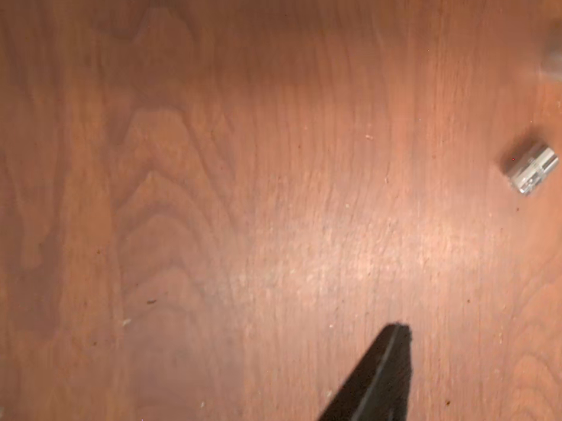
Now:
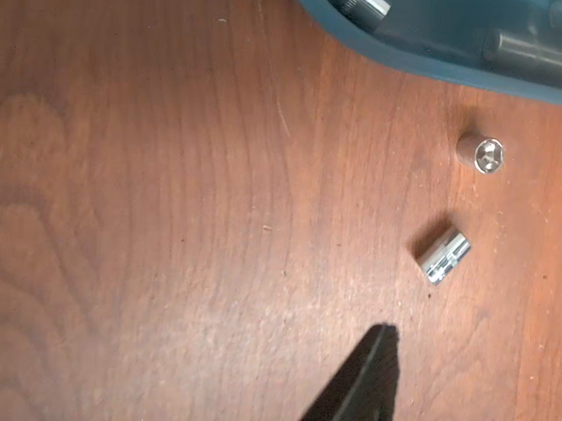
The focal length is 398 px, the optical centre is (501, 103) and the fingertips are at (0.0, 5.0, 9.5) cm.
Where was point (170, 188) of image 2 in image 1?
[285, 98]
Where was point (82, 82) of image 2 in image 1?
out of view
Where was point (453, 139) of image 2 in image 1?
[537, 55]
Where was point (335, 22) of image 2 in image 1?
out of view
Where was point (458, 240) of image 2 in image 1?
[547, 155]
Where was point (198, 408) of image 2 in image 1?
[322, 296]
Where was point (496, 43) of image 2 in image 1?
out of view
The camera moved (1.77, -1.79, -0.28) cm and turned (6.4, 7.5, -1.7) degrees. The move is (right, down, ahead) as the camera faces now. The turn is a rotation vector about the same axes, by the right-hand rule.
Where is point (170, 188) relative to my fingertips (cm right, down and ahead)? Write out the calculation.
Match in image 1: (285, 98)
Lens distortion: small, but non-square pixels can throw off triangulation
Depth by eye ≈ 15.0 cm
Right of the camera ≈ -12.5 cm
Down from the camera ≈ 3.0 cm
From the fingertips = (right, down, depth) − fingertips = (-12.5, 3.0, 15.0) − (0.0, 5.0, 9.5) = (-12.5, -2.0, 5.5) cm
Between the fingers? no
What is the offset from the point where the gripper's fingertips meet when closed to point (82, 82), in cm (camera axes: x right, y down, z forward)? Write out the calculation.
Match in image 1: out of view, so can't triangulate
Depth by eye ≈ 13.6 cm
Right of the camera = (x − centre x) × depth ÷ focal length = (82 − 501) × 13.6 ÷ 398 = -14.3 cm
Down from the camera = (y − centre y) × depth ÷ focal length = (82 − 103) × 13.6 ÷ 398 = -0.7 cm
From the fingertips = (right, down, depth) − fingertips = (-14.3, -0.7, 13.6) − (0.0, 5.0, 9.5) = (-14.3, -5.7, 4.1) cm
Between the fingers? no
